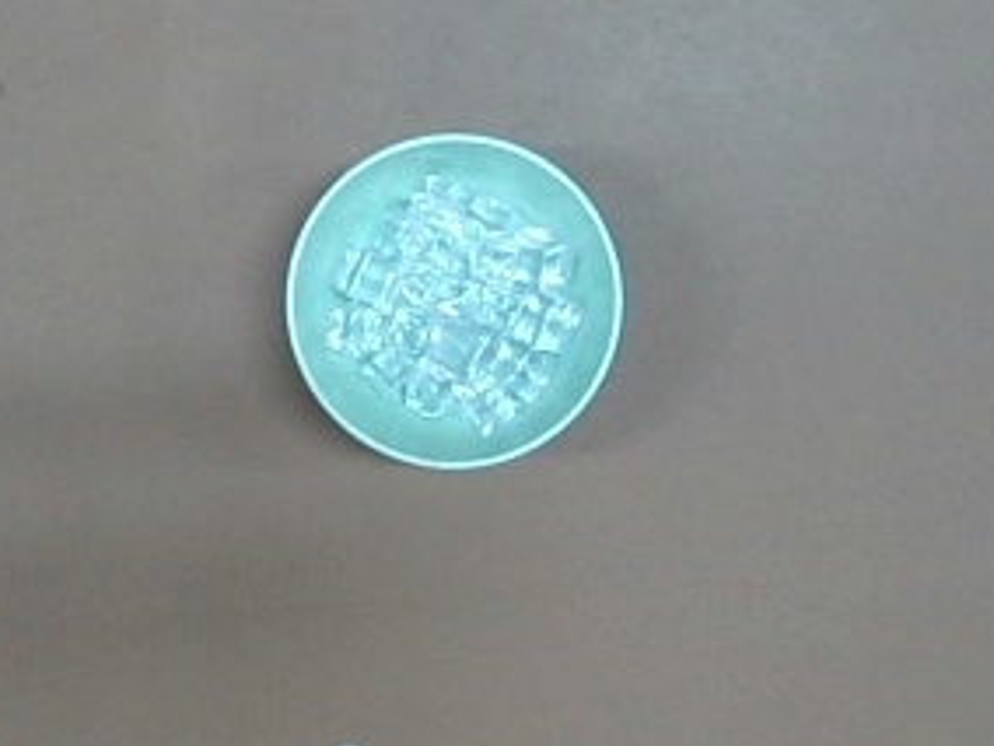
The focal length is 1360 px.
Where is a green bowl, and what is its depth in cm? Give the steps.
Location: (313, 337)
Edges: (285, 302), (624, 302)
Apparent size = 624 − 285 = 339 px
Real size ≈ 13.9 cm
Distance from the camera = focal length × real size / apparent size = 1360 × 13.9 / 339 = 55.8 cm
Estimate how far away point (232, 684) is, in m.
0.619
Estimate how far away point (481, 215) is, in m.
0.574
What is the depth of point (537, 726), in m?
0.618
